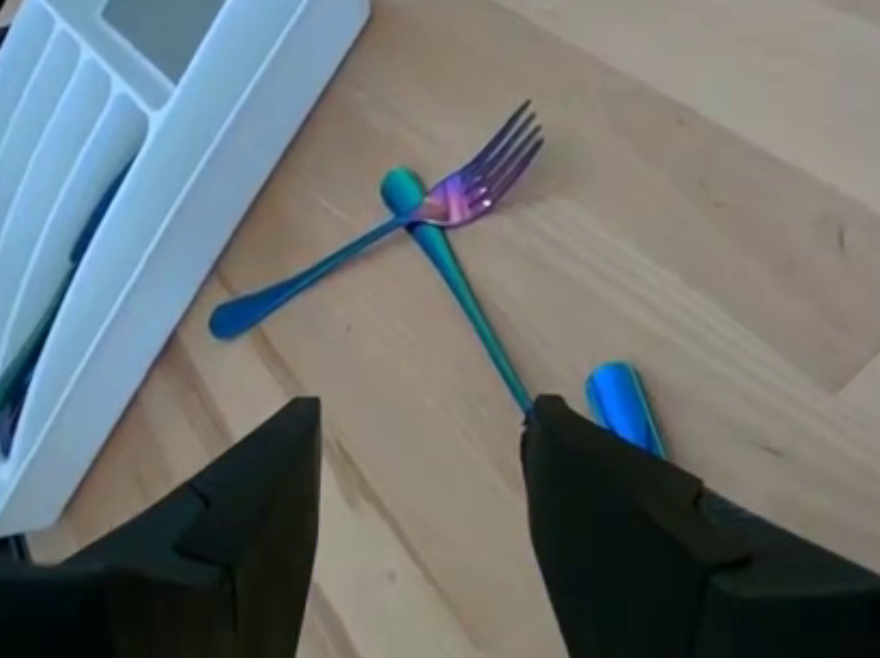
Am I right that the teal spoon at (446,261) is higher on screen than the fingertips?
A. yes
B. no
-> A
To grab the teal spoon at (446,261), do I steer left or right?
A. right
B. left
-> A
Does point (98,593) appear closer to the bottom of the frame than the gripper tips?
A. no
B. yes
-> B
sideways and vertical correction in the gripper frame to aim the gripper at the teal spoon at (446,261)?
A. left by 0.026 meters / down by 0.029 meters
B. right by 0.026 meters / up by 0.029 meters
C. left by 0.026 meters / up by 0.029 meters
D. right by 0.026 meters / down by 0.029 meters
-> D
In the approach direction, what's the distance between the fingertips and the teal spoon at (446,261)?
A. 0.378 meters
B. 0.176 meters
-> B
